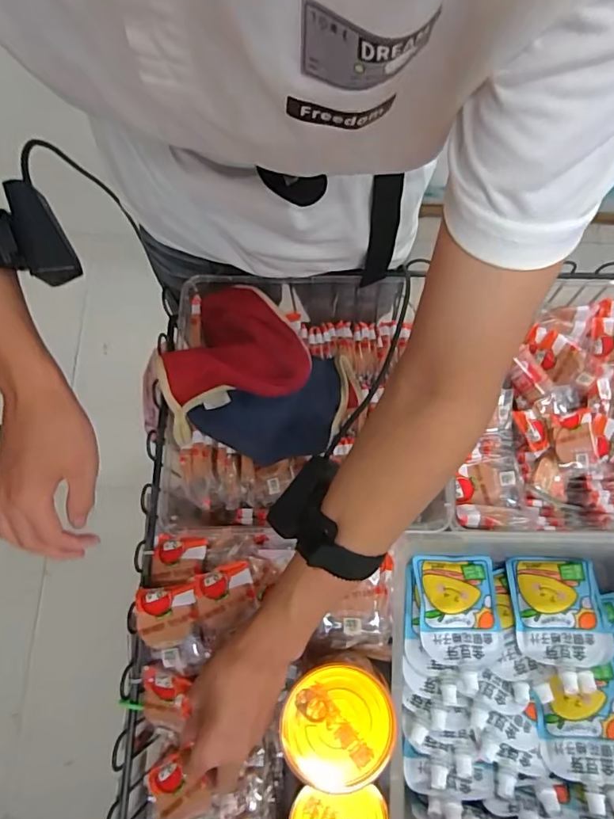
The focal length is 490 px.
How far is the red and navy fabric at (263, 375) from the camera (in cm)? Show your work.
Endpoints: (155, 378), (348, 378)
Physical size ≈ 21.7 cm
Size in pixels = 348 − 155 = 193 px
Depth = focal length × physical size ÷ size in pixels = 490 × 21.7 ÷ 193 = 55.1 cm
